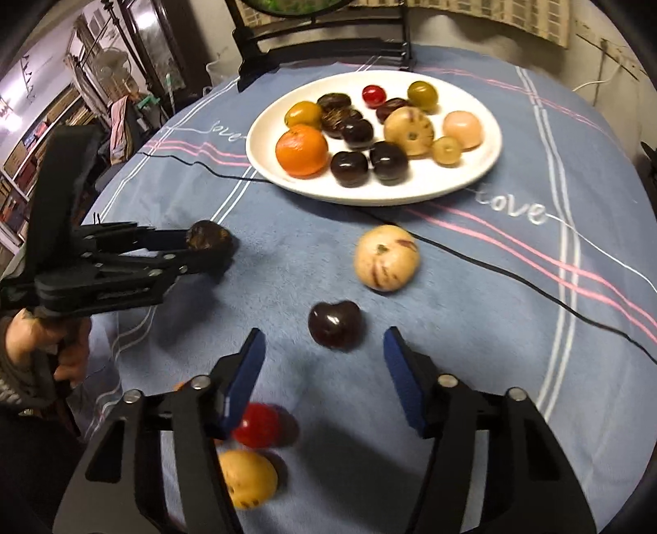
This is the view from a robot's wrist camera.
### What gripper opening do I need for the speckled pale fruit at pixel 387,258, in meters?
about 0.040 meters

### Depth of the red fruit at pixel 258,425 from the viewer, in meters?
about 0.113 meters

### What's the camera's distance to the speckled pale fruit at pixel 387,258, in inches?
about 5.5 inches

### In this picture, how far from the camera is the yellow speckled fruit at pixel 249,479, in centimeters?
about 9.2 centimeters

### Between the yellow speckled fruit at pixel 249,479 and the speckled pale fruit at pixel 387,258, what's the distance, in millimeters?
about 146 millimeters

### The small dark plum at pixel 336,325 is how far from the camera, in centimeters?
about 13.7 centimeters

